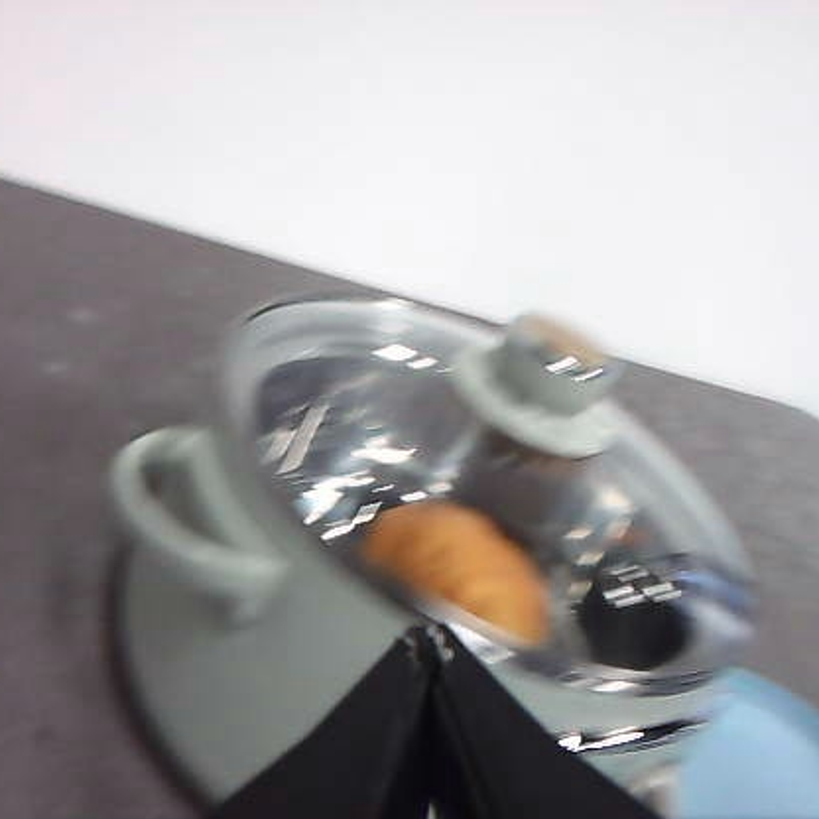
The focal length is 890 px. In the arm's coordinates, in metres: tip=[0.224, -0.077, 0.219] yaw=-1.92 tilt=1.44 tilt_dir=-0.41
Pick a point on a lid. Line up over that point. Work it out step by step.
Lid: at (479, 516)
Where the gripper would land: below the picture
Gap right in the picture ≈ 0.066 m
Gap up in the picture ≈ 0.223 m
Picture right, in the arm's axes = (cos(yaw), sin(yaw)) = (cos(-1.92), sin(-1.92)) = (-0.342, -0.940)
Picture up, in the arm's axes = (-sin(yaw), cos(yaw)) = (0.940, -0.342)
Move = gap right × picture right + gap up × picture up = 0.066 × (-0.342, -0.940) + 0.223 × (0.940, -0.342) = (0.187, -0.138) m
Goal = tip + move = (0.224, -0.077) + (0.187, -0.138) = (0.411, -0.215) m
Distance to move = √(0.187² + (-0.138)²) = 0.232 m
Lined up already (within 0.02 m)? 0.232 ≥ 0.02, so no
